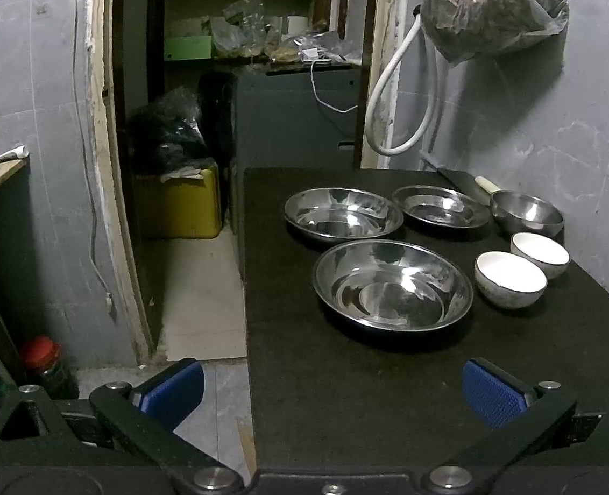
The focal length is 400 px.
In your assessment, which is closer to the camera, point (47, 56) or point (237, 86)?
point (47, 56)

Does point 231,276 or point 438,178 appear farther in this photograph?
point 231,276

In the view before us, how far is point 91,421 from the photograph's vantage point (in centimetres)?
8.1

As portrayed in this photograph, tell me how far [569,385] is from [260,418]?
285mm

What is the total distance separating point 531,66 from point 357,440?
66.5 centimetres

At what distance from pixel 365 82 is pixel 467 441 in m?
0.999

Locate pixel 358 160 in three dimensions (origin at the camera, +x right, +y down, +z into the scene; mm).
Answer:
(160, -263, 1189)

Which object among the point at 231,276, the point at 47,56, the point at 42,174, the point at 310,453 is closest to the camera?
the point at 310,453

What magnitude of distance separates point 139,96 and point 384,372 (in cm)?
204.6

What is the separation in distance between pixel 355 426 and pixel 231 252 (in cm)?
169.6

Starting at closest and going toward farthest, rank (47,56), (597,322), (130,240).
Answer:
1. (597,322)
2. (47,56)
3. (130,240)

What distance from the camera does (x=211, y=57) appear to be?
6.091 feet

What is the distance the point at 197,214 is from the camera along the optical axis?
1.937 m

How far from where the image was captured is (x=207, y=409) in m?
1.132

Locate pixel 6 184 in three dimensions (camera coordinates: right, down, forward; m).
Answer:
(-0.830, -0.181, 0.878)

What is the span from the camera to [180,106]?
1.843m

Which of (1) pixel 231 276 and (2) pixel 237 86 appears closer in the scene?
(2) pixel 237 86

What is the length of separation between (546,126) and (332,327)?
50.8 cm

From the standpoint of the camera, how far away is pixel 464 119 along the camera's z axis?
82.5 cm

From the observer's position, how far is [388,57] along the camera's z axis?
0.935 metres

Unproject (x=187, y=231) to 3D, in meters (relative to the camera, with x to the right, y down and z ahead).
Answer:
(-0.594, -0.082, 1.979)

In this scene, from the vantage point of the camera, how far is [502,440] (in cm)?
6.5

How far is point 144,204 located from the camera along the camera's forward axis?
185.3 centimetres
